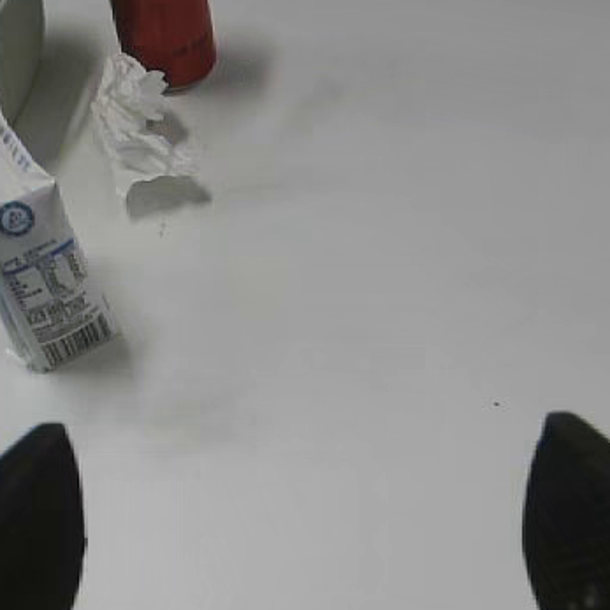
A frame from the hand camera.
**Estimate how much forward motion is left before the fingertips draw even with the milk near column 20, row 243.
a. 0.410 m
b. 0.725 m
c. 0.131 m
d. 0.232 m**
d.

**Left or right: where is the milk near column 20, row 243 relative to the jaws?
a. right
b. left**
b.

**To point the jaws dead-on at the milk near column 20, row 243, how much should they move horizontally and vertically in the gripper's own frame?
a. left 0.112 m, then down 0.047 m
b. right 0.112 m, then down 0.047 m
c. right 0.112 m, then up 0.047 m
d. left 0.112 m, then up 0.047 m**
a.

